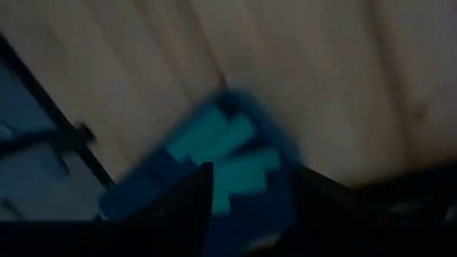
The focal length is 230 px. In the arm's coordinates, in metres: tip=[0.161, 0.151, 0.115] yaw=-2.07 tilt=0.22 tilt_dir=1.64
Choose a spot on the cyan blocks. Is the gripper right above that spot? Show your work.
Cyan blocks: pixel (222, 164)
Going straight down, the gripper lands at: (267, 90)
Offset right in the image ≈ -0.037 m
Offset up in the image ≈ -0.067 m
Image right, in the arm's axes = (cos(yaw), sin(yaw)) = (cos(-2.07), sin(-2.07)) = (-0.479, -0.878)
Image up, in the arm's axes = (-sin(yaw), cos(yaw)) = (0.878, -0.479)
Move = offset right × image right + offset up × image up = -0.037 × (-0.479, -0.878) + (-0.067) × (0.878, -0.479) = (-0.041, 0.065) m
New position = tip + move = (0.161, 0.151) + (-0.041, 0.065) = (0.120, 0.216) m
Distance to move = √((-0.041)² + 0.065²) = 0.077 m
Lined up (within 0.02 m)? 0.077 ≥ 0.02, so no
